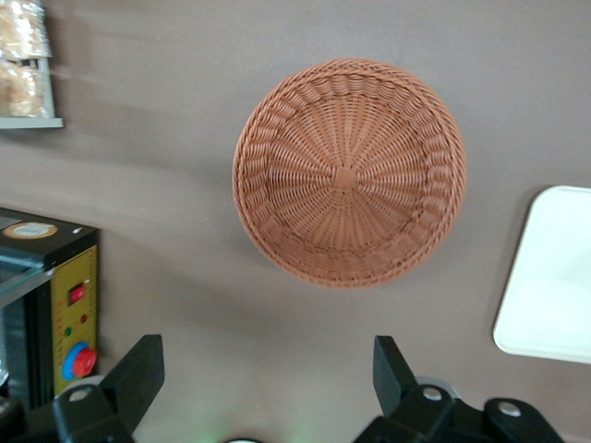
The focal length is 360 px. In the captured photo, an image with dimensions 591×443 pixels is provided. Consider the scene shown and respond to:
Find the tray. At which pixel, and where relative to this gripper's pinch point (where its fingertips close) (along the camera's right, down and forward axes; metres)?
(554, 278), offset (0.388, 0.024, 0.357)

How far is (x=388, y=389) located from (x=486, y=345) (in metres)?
0.532

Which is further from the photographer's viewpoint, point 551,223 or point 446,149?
point 551,223

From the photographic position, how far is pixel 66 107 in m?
0.511

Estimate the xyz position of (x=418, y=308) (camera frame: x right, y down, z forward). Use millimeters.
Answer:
(188, 128, 556)

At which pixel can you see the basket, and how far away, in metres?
[350, 170], 0.482 metres

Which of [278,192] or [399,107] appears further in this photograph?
[278,192]

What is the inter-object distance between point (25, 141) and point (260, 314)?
44.2cm

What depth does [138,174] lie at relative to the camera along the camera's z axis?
532 millimetres

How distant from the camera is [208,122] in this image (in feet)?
1.642

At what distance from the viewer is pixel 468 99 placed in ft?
1.517

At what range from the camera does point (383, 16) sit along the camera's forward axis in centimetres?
44.3

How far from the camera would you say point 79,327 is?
21.77 inches

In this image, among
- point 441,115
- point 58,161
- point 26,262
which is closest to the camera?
point 441,115

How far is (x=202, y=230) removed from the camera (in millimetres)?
549

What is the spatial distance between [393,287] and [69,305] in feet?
1.576

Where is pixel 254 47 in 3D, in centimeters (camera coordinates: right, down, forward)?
(-5.7, -23.4, 46.7)

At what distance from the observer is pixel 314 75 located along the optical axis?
1.367 ft

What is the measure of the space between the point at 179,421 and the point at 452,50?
0.752 metres
